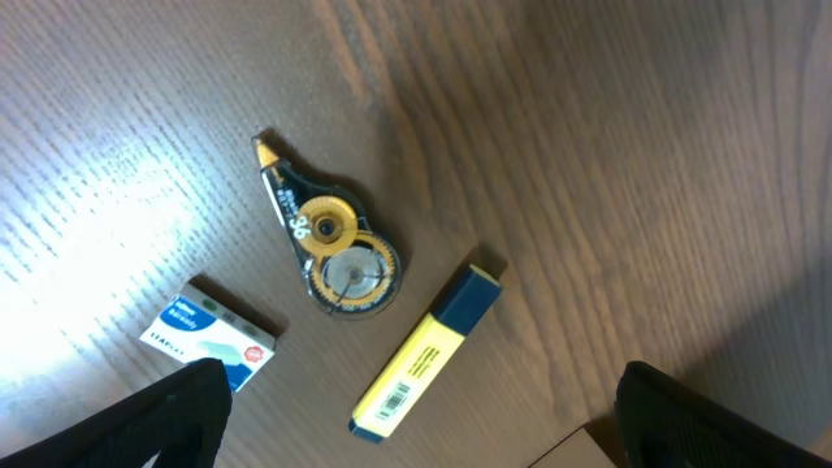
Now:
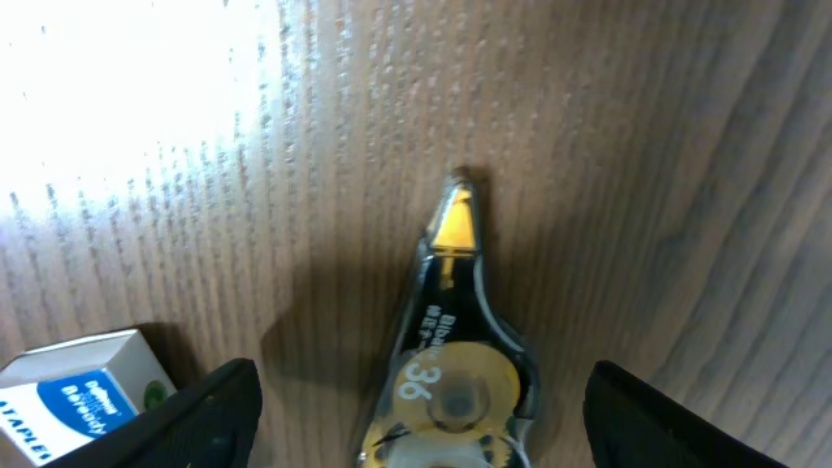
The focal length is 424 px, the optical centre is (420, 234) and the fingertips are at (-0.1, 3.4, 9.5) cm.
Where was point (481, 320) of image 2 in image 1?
[303, 185]
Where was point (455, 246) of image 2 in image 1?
[270, 162]
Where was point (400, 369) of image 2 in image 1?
[288, 225]
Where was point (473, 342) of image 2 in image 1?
[308, 196]
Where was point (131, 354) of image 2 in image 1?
[189, 289]
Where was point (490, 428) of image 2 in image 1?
[351, 232]
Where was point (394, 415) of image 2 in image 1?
[302, 249]
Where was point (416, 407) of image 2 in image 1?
[309, 240]
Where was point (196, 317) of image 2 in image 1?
[207, 265]
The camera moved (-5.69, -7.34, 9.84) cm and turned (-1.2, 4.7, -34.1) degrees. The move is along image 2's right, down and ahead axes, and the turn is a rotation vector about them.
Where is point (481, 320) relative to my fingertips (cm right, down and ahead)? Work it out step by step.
Same point in image 1: (303, 185)
Lens distortion: small
Corrected for the turn = (303, 185) rotated by (1.2, -4.7, 34.1) degrees = (318, 106)
Parallax in y = 106 - 320 = -214 px
Pixels from centre = 106 - 234 = -128 px
Depth = (focal length × move down - pixels from centre × move ahead) / parallax = (424 × (-7.34) - (-128) × 9.84) / (-214) = (-3112.16 - (-1259.52)) / (-214) = -1852.64 / (-214) = 8.7 cm
Right of the camera = (x - centre x) × depth / focal length = (481 - 420) × 8.7 / 424 = 1.3 cm
Down from the camera = (y - centre y) × depth / focal length = (320 - 234) × 8.7 / 424 = 1.8 cm
Offset = (right, down, depth) - fingertips = (1.3, 1.8, 8.7) - (-0.1, 3.4, 9.5) = (1.4, -1.6, -0.8) cm
Between the fingers? no
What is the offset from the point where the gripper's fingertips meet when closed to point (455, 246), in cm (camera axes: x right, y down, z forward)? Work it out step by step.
Same point in image 1: (270, 162)
Lens distortion: small
Corrected for the turn = (270, 162) rotated by (1.2, -4.7, 34.1) degrees = (303, 67)
Parallax in y = 67 - 246 = -179 px
Pixels from centre = 67 - 234 = -167 px
Depth = (focal length × move down - pixels from centre × move ahead) / parallax = (424 × (-7.34) - (-167) × 9.84) / (-179) = (-3112.16 - (-1643.28)) / (-179) = -1468.88 / (-179) = 8.2 cm
Right of the camera = (x - centre x) × depth / focal length = (455 - 420) × 8.2 / 424 = 0.7 cm
Down from the camera = (y - centre y) × depth / focal length = (246 - 234) × 8.2 / 424 = 0.2 cm
Offset = (right, down, depth) - fingertips = (0.7, 0.2, 8.2) - (-0.1, 3.4, 9.5) = (0.8, -3.2, -1.3) cm
Between the fingers? no
